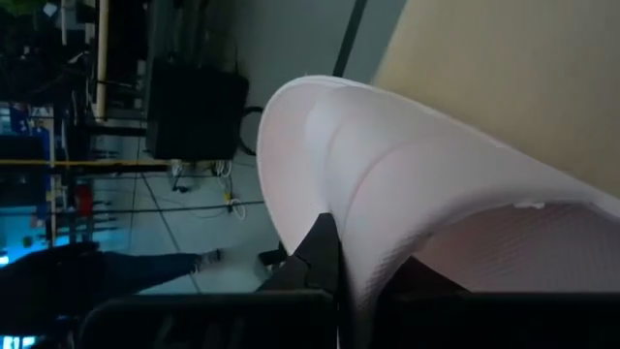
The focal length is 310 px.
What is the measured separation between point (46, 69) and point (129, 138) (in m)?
0.727

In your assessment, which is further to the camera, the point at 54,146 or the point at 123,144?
the point at 123,144

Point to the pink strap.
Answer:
(407, 194)

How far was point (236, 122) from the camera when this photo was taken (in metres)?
2.108

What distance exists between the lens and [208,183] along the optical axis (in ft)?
8.279

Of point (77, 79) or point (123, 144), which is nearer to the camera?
point (77, 79)

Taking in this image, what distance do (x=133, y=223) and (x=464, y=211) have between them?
4.806 m

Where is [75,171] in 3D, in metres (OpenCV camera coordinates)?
(-1.654, -0.043, 2.164)

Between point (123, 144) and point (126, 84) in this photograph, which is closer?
point (126, 84)

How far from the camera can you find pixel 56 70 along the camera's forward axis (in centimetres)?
230.4

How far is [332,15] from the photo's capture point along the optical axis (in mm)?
1526

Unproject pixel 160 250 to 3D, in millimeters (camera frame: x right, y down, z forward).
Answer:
(-1689, 816, 3470)

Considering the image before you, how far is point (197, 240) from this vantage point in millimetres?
2758

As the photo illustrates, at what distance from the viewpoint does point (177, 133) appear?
1902mm

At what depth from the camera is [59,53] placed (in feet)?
7.363

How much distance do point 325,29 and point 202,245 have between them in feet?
6.573

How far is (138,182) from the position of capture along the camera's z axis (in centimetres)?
352.4

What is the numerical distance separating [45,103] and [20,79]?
0.196 m
